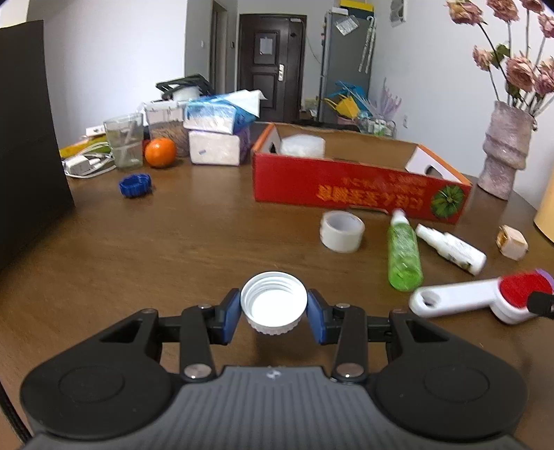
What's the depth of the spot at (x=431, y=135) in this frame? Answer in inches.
51.8
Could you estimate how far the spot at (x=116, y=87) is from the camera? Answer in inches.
89.2
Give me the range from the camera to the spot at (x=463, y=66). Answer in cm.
88.3
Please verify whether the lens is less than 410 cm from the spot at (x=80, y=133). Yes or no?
Yes
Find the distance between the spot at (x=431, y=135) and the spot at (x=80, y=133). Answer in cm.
377.4
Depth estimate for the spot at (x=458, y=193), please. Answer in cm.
31.9
